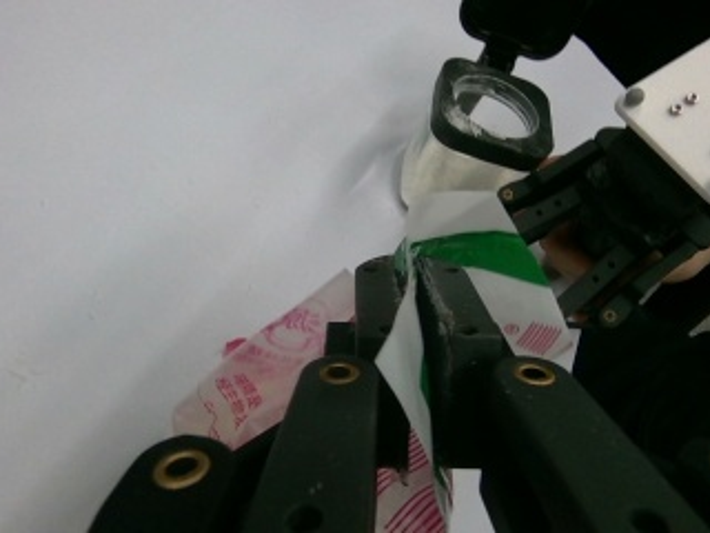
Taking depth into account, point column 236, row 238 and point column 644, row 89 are 0.221 m apart.
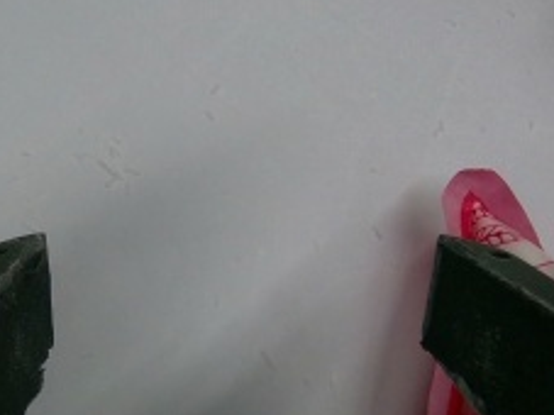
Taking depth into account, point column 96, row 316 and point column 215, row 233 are 0.043 m apart.
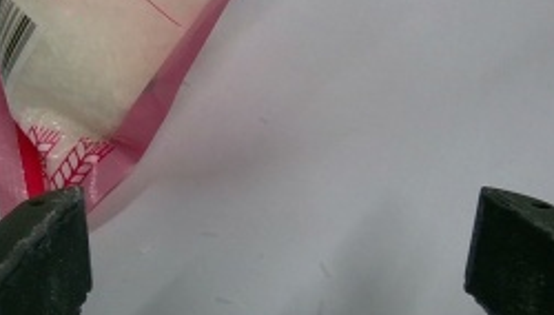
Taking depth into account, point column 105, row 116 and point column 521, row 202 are 0.098 m apart.
